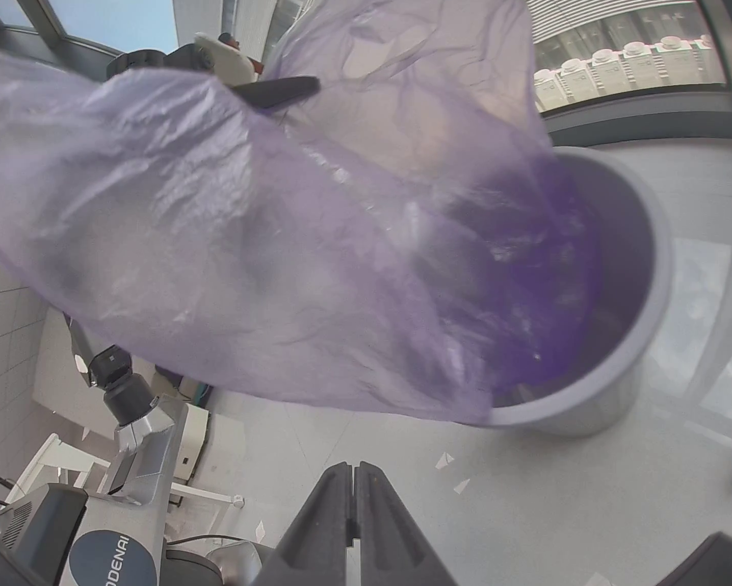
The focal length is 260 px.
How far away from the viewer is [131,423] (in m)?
0.295

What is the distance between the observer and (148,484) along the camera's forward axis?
0.202 meters

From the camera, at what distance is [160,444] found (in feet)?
0.917

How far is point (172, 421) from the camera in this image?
334mm
